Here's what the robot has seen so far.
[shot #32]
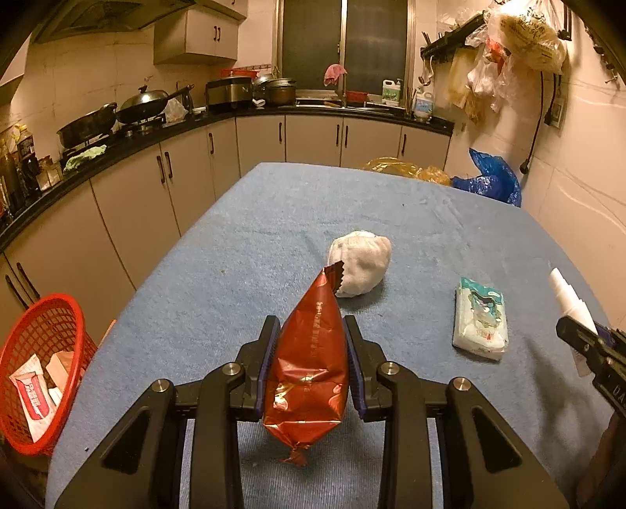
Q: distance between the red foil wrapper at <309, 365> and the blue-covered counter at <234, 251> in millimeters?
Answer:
194
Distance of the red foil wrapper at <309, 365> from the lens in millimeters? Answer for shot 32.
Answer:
76
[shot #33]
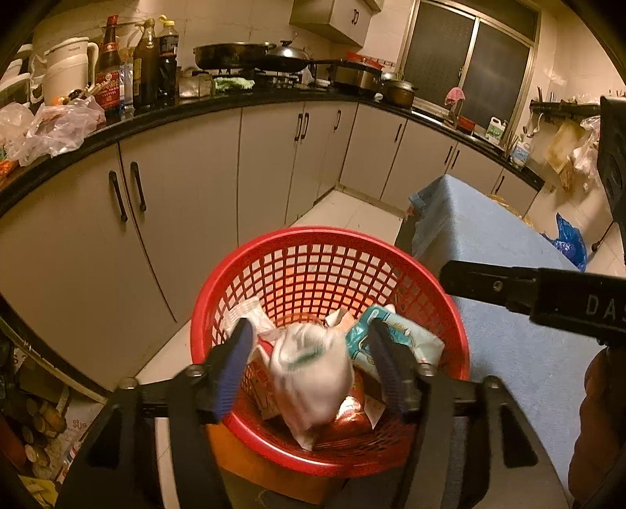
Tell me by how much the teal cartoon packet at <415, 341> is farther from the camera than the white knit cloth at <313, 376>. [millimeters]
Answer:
49
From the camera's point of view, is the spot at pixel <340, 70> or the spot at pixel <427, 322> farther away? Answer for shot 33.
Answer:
spot at pixel <340, 70>
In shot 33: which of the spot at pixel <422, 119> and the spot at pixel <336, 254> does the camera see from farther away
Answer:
spot at pixel <422, 119>
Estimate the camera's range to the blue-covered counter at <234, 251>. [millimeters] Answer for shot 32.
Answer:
247
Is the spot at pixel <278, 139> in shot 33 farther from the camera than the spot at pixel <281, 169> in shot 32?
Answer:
Yes
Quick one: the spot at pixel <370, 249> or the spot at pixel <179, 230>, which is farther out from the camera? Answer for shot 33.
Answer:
spot at pixel <179, 230>
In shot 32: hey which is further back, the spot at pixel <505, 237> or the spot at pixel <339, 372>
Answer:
spot at pixel <505, 237>
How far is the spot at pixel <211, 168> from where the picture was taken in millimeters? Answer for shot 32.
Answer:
1245
